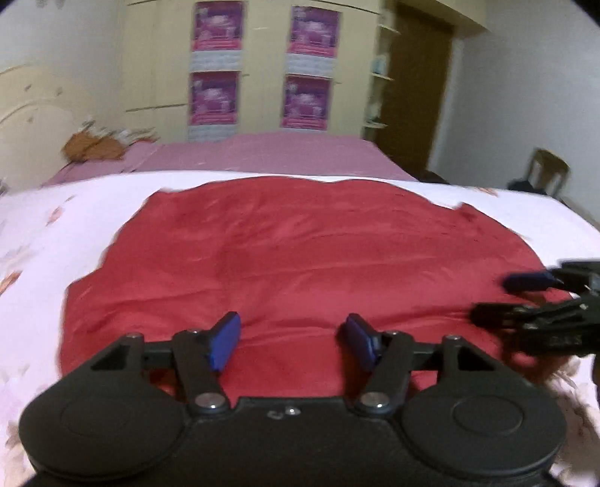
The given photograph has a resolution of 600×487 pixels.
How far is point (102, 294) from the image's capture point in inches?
5.40

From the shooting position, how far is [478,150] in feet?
7.08

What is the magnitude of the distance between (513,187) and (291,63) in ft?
6.14

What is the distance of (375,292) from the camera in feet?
0.53

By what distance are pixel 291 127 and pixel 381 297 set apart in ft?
7.00

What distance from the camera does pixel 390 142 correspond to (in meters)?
2.60

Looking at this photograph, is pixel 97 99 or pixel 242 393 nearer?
pixel 242 393

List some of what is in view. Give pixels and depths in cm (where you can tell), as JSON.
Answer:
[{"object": "large red garment", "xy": [300, 254]}, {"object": "wooden chair", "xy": [547, 172]}, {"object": "brown door", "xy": [416, 82], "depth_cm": 222.0}, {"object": "pale floral sheet", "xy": [56, 232], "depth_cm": 24.2}]

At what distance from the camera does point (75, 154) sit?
1013 millimetres

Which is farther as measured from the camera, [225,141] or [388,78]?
[388,78]

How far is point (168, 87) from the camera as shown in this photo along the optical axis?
5.325ft

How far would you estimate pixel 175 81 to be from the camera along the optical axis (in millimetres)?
1616

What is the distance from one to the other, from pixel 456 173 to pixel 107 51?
323.9 cm

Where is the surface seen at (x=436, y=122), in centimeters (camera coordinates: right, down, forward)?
(154.7, -145.2, 252.7)

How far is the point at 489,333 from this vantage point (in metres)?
0.15

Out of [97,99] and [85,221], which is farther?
[97,99]

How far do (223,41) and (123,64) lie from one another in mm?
760

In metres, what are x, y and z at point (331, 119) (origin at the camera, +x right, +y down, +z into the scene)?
(0.298, -1.085, 2.035)
